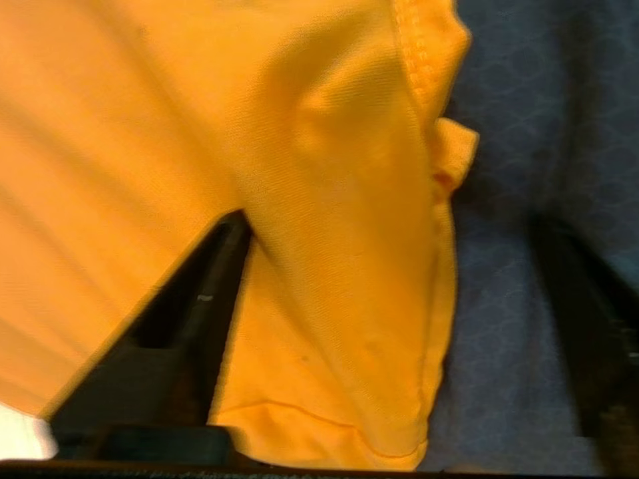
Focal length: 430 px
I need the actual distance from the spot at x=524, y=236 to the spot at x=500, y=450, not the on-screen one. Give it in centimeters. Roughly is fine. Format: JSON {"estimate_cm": 8}
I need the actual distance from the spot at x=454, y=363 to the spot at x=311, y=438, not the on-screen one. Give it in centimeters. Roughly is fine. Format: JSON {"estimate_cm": 5}
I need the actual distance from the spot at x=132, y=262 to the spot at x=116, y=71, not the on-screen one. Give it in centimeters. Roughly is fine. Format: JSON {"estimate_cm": 6}
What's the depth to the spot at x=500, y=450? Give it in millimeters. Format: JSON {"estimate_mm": 141}
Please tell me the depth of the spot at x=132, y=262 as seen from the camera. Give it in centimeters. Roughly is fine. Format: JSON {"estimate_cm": 15}
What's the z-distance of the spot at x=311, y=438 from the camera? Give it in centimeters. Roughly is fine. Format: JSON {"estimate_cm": 14}
